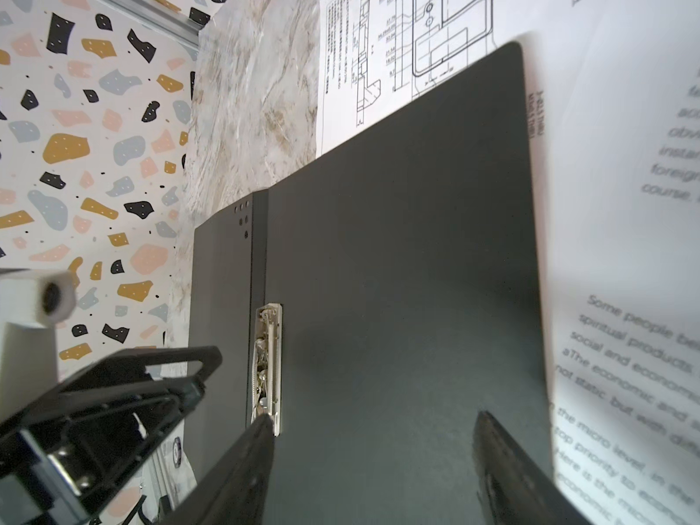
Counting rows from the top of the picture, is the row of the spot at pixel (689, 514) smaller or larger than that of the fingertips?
The row number is larger for the spot at pixel (689, 514).
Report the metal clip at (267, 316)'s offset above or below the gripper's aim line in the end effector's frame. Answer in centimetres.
Shift 6.8 centimetres down.
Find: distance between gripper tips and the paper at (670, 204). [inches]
The paper at (670, 204) is 4.4 inches away.
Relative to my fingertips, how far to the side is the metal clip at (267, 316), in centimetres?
Maybe 8.9 centimetres to the left.
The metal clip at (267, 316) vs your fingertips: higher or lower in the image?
In the image, the metal clip at (267, 316) appears higher than the fingertips.
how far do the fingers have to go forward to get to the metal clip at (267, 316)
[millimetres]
I'd say 146 millimetres.
